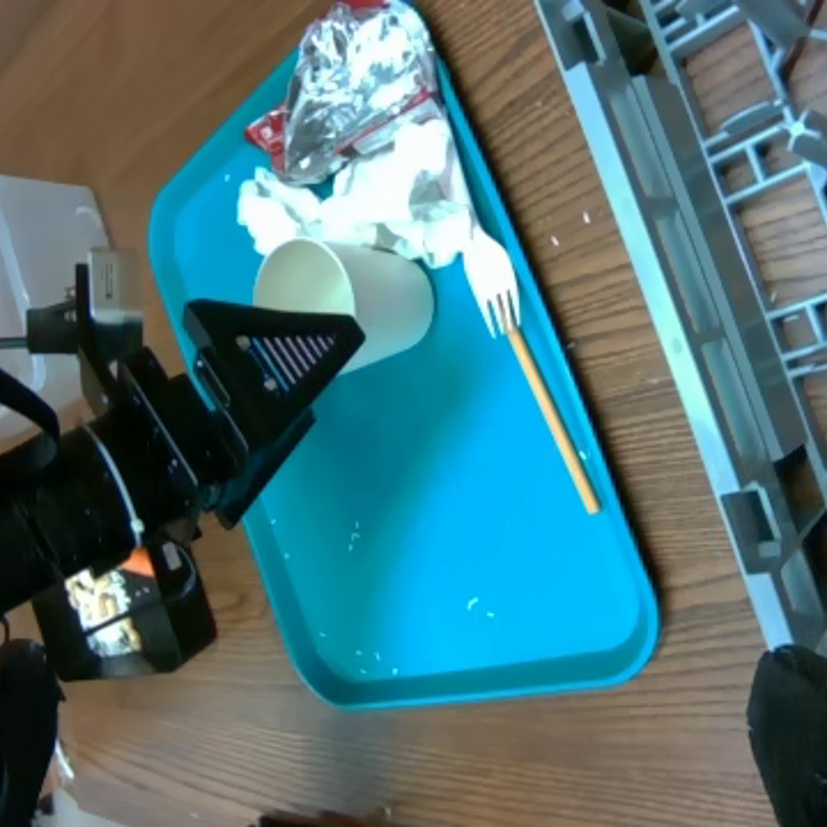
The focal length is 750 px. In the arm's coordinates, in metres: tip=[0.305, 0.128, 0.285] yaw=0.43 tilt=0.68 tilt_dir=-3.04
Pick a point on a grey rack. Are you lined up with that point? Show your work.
Grey rack: pixel (747, 423)
Spot straight below the gripper: (814, 379)
Gap right in the image: about -0.010 m
Gap up in the image: about -0.009 m
Image right, in the arm's axes = (cos(yaw), sin(yaw)) = (cos(0.43), sin(0.43)) = (0.909, 0.417)
Image up, in the arm's axes = (-sin(yaw), cos(yaw)) = (-0.417, 0.909)
Move = gap right * image right + gap up * image up = -0.010 * (0.909, 0.417) + (-0.009) * (-0.417, 0.909) = (-0.005, -0.012) m
New position = tip + move = (0.305, 0.128) + (-0.005, -0.012) = (0.300, 0.116) m
Length of the move = sqrt((-0.005)^2 + (-0.012)^2) = 0.013 m
Lined up (within 0.02 m)? 0.013 < 0.02, so yes
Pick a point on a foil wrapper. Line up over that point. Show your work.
Foil wrapper: pixel (366, 88)
Spot straight below the gripper: (814, 379)
Gap right in the image: about -0.229 m
Gap up in the image: about 0.137 m
Image right, in the arm's axes = (cos(yaw), sin(yaw)) = (cos(0.43), sin(0.43)) = (0.909, 0.417)
Image up, in the arm's axes = (-sin(yaw), cos(yaw)) = (-0.417, 0.909)
Move = gap right * image right + gap up * image up = -0.229 * (0.909, 0.417) + 0.137 * (-0.417, 0.909) = (-0.265, 0.029) m
New position = tip + move = (0.305, 0.128) + (-0.265, 0.029) = (0.040, 0.157) m
Length of the move = sqrt((-0.265)^2 + 0.029^2) = 0.267 m
Lined up before the move (within 0.02 m)? 0.267 >= 0.02, so no
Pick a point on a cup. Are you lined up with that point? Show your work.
Cup: pixel (320, 276)
Spot straight below the gripper: (814, 379)
Gap right in the image: about -0.233 m
Gap up in the image: about 0.036 m
Image right, in the arm's axes = (cos(yaw), sin(yaw)) = (cos(0.43), sin(0.43)) = (0.909, 0.417)
Image up, in the arm's axes = (-sin(yaw), cos(yaw)) = (-0.417, 0.909)
Move = gap right * image right + gap up * image up = -0.233 * (0.909, 0.417) + 0.036 * (-0.417, 0.909) = (-0.227, -0.064) m
New position = tip + move = (0.305, 0.128) + (-0.227, -0.064) = (0.078, 0.064) m
Length of the move = sqrt((-0.227)^2 + (-0.064)^2) = 0.236 m
Lined up (within 0.02 m)? 0.236 >= 0.02, so no
